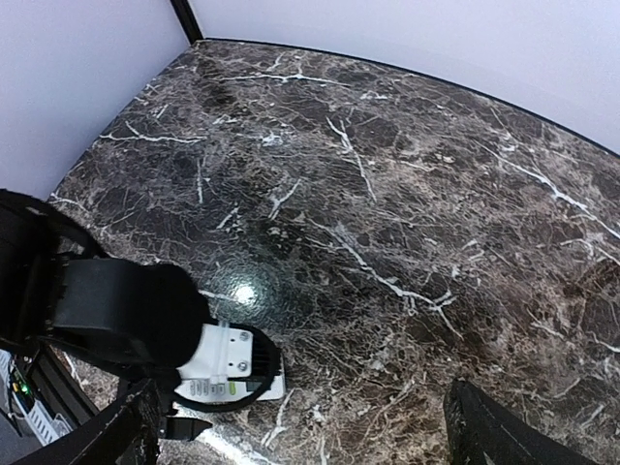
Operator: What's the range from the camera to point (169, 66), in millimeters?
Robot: 679 mm.
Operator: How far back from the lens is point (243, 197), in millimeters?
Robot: 448 mm.
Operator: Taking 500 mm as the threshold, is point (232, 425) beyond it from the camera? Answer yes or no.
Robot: No.
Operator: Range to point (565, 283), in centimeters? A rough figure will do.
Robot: 31 cm.
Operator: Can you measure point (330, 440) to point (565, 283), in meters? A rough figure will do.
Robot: 0.33 m.
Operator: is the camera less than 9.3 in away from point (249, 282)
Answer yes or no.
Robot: No.
